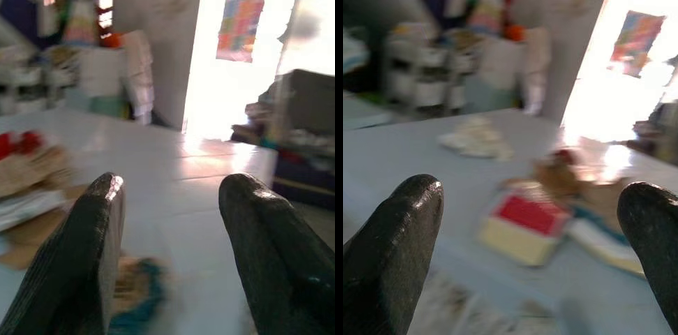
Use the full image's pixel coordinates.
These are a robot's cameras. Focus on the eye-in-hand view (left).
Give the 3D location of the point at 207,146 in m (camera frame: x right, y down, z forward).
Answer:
(0.110, -0.057, 0.801)

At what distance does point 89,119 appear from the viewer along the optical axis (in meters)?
0.94

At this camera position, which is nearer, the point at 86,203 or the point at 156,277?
the point at 86,203

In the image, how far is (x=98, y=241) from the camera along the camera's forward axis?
6.1cm

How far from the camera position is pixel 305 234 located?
0.07m

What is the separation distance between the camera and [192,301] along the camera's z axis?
25.6 cm

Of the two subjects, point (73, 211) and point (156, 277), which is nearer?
point (73, 211)

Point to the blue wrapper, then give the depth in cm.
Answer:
[134, 297], 20.4 cm

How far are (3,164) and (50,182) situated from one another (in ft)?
0.31

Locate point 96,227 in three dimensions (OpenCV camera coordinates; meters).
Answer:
(-0.016, 0.014, 0.064)

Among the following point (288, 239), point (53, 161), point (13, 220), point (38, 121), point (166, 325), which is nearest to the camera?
point (288, 239)

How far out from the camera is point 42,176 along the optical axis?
381 millimetres

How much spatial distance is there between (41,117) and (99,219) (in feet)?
3.06

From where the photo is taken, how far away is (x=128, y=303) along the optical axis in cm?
19.8

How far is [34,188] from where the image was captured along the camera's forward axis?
1.199 feet

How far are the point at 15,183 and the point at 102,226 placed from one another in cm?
35.1

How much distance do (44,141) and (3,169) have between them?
17.4 cm

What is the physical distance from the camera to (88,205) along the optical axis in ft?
0.23
